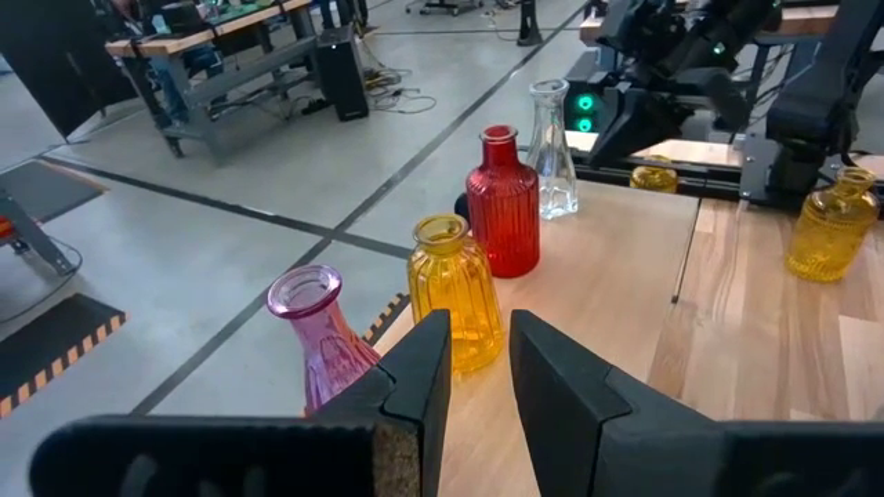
**Question:** The red vase at (502, 181) is on the left or the right of the end effector?
**Answer:** right

**Question:** For the pink vase at (301, 296), what's the left/right correction for the gripper, in cm?
**Answer:** 7 to the left

**Question:** Euclidean distance, fingertips → the amber-yellow vase at (449, 274), in cm?
**Answer:** 17

**Question:** Depth reading at the red vase at (502, 181), in cm?
**Answer:** 35

